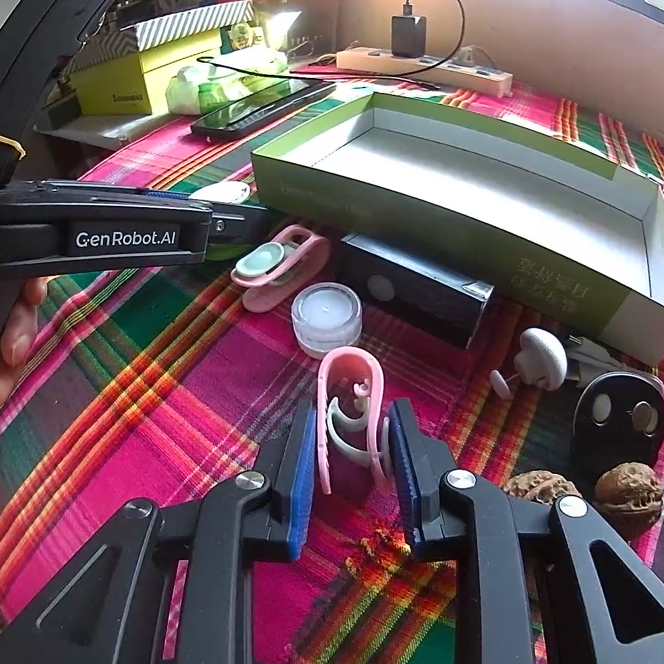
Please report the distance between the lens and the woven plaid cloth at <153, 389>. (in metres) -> Around 0.138m
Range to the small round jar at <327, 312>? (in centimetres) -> Around 14.0cm
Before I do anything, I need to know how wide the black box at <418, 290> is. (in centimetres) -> Around 2.7cm
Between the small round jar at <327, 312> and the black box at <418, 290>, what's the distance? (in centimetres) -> Around 3.6cm
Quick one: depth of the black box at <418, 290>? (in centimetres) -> Around 14.3cm
